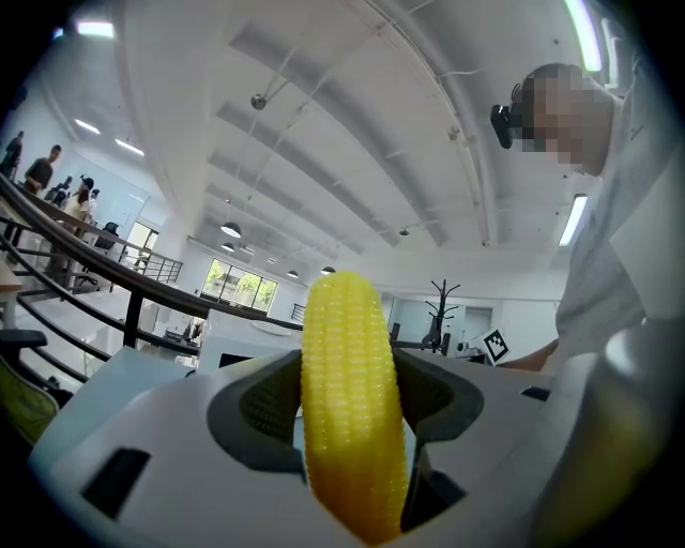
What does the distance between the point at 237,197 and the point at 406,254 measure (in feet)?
18.53

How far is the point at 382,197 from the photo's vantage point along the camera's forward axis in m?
3.36

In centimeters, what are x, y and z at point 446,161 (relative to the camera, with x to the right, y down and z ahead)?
(157.8, -171.0, 194.6)

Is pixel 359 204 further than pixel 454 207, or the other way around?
pixel 359 204

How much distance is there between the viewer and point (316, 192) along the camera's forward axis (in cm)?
371.2

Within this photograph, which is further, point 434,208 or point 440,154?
point 434,208

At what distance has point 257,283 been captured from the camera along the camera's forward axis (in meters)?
6.86

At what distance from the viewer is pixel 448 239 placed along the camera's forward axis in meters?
3.72

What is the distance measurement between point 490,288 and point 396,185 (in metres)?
3.07

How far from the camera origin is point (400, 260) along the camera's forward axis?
493.2cm

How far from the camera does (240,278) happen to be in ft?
21.35

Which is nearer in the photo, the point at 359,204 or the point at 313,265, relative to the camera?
the point at 359,204

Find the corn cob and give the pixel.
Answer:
[351,396]

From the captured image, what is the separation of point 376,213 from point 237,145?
3628mm

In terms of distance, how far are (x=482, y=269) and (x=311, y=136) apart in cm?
456.6

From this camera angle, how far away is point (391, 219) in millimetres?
4018

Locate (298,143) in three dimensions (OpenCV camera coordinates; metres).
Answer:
(-0.848, -2.404, 2.503)

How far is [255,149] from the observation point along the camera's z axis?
265.7 cm
